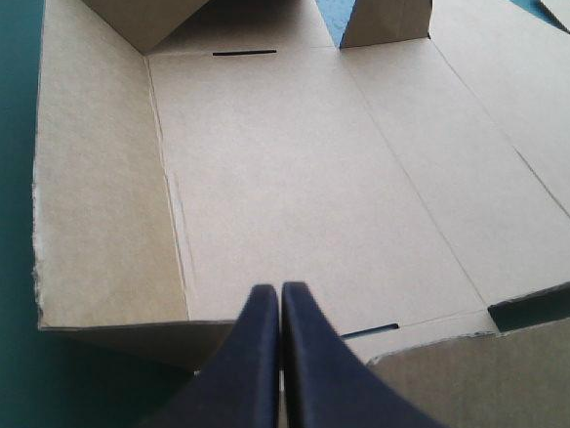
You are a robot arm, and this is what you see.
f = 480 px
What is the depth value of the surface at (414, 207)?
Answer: Close to 35.0 centimetres.
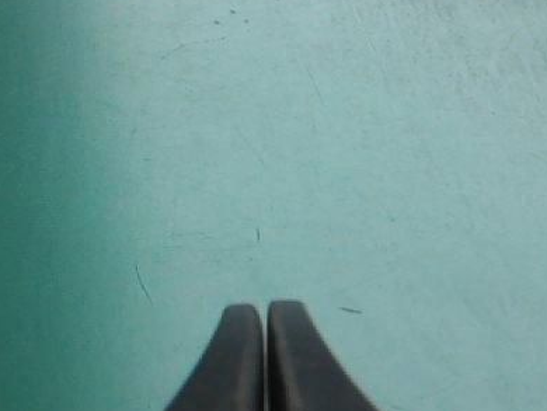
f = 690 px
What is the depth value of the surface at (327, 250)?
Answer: Close to 30.6 centimetres.
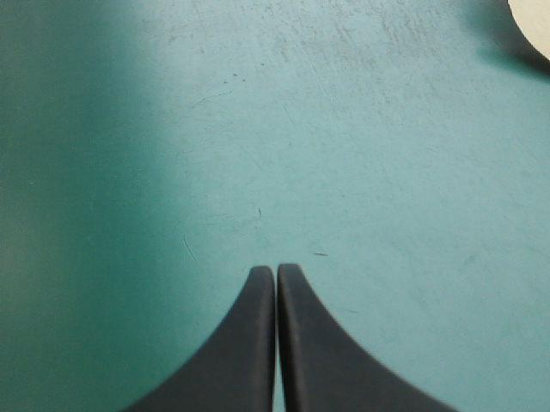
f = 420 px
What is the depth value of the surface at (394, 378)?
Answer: Close to 6.6 centimetres.
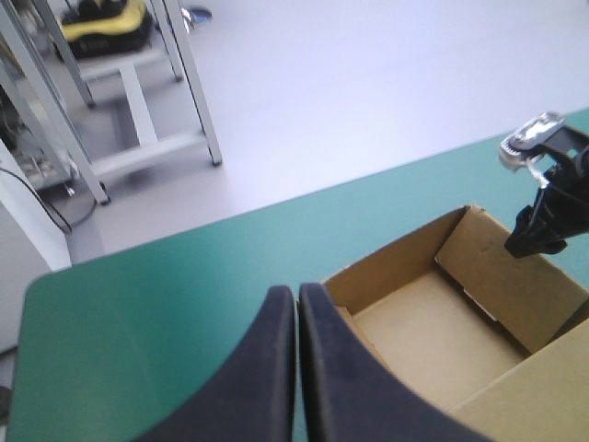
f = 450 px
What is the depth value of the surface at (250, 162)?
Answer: Close to 221.1 centimetres.
